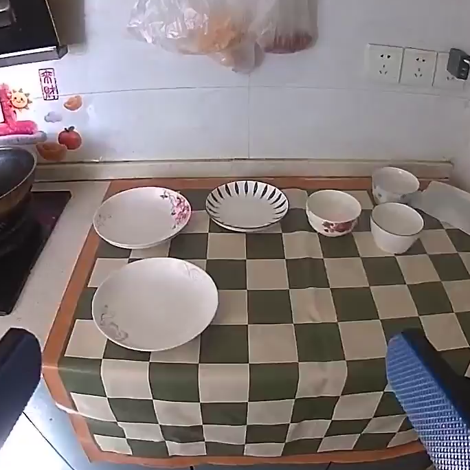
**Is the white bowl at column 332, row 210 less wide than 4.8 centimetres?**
No.

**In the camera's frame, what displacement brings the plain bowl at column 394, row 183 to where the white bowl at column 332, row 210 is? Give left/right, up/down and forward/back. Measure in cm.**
16.1 centimetres left, then 6.2 centimetres down, then 4.2 centimetres back.

